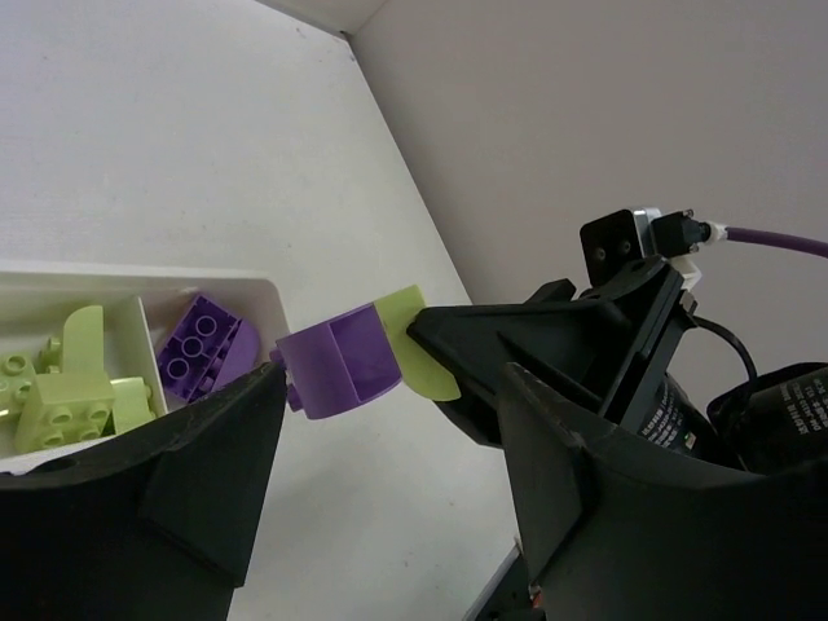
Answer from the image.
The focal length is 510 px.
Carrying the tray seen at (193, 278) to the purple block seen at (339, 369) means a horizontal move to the right in the frame.
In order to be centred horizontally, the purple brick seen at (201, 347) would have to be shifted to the right.
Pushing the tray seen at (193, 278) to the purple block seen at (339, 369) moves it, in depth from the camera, closer
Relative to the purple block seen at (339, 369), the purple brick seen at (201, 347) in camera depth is farther.
